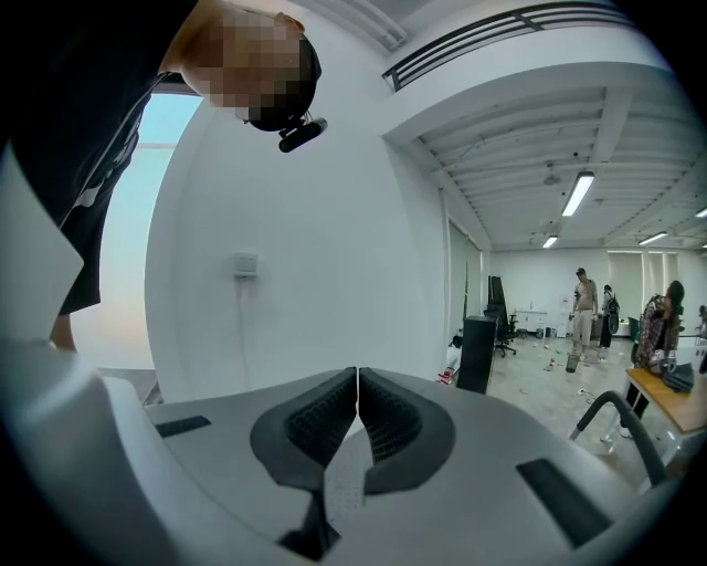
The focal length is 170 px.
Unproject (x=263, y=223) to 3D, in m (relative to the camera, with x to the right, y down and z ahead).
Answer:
(-0.390, -0.256, 0.606)

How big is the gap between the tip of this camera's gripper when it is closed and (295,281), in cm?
65.7

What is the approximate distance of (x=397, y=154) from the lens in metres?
1.205

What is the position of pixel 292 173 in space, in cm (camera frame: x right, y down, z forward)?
(-31.1, -53.2, 66.5)

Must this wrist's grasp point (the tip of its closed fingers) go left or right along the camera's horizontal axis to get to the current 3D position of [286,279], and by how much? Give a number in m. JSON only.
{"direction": "left", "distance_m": 0.299}

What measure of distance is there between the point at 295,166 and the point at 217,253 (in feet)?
1.755

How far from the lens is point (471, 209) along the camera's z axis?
248.8cm

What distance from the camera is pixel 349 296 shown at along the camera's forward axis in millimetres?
894

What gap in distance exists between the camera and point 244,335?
0.561 metres

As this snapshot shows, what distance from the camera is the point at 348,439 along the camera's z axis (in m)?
0.833

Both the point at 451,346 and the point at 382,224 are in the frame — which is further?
the point at 451,346

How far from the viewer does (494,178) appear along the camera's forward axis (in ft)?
5.242

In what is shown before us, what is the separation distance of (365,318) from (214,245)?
0.816 metres

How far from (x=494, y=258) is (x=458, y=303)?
288.5 centimetres

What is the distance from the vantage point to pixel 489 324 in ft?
5.390

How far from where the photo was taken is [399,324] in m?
1.199

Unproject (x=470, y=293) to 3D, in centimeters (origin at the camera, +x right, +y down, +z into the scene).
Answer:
(252.5, 16.4, 336.6)

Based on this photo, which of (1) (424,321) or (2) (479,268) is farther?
(2) (479,268)

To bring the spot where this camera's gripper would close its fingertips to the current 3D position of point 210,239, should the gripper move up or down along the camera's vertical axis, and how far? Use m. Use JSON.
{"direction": "up", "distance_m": 0.226}

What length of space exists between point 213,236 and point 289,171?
444mm

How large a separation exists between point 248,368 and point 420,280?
1.349 metres

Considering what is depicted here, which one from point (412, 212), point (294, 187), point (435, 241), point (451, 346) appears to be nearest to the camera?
point (294, 187)

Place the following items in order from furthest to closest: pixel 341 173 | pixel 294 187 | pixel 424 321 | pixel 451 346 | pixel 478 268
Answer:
pixel 478 268
pixel 451 346
pixel 424 321
pixel 341 173
pixel 294 187

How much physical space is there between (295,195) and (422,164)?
1.458m

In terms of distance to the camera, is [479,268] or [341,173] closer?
[341,173]

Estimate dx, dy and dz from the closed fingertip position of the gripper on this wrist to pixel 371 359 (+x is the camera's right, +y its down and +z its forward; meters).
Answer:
(0.091, 0.416, 0.902)

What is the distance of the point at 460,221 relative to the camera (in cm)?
251.8
